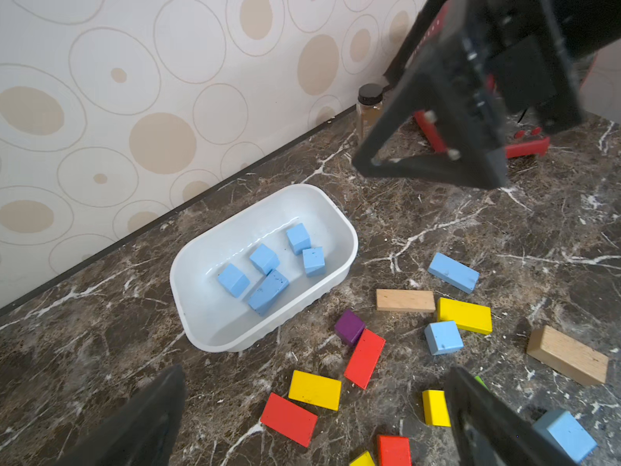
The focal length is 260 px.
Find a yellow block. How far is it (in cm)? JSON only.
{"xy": [472, 316], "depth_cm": 33.2}
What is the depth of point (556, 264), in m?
0.370
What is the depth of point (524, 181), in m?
0.450
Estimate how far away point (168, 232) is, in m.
0.476
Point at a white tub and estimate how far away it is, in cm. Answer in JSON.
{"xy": [221, 324], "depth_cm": 37.5}
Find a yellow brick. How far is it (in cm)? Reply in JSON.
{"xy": [433, 397], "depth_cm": 27.9}
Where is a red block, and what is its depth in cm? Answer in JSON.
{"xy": [286, 418], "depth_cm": 29.6}
